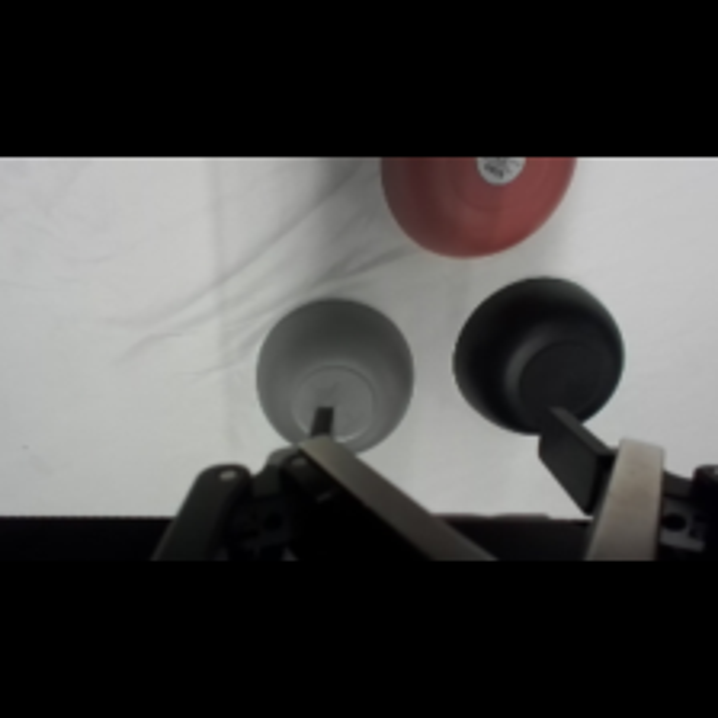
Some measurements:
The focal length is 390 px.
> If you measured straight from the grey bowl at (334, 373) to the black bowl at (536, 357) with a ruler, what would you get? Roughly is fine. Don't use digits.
twenty centimetres
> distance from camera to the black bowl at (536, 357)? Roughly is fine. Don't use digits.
thirty-nine centimetres
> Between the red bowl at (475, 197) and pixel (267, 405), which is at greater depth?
pixel (267, 405)
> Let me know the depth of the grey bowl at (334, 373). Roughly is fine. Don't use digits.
thirty-seven centimetres
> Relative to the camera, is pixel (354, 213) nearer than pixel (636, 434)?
yes
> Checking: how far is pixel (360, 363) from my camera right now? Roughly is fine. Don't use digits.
thirty-eight centimetres
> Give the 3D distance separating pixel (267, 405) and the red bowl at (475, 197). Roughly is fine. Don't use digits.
twenty-eight centimetres
